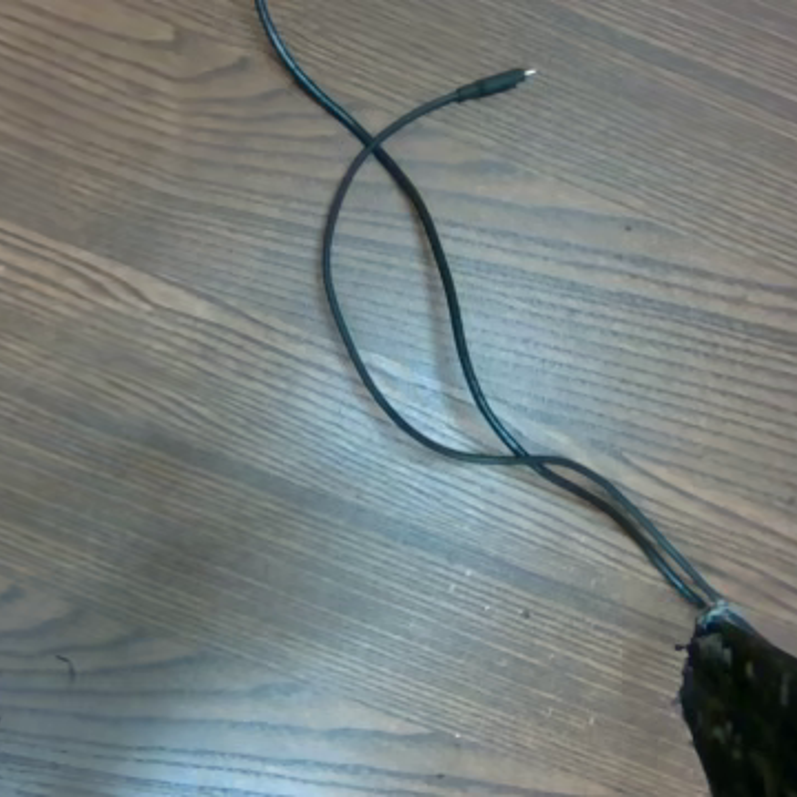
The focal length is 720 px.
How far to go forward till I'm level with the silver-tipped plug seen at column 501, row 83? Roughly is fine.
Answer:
334mm
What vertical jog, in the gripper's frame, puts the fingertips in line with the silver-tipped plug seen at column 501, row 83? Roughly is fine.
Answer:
up 56mm
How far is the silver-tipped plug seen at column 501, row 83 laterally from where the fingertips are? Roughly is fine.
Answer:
right 83mm
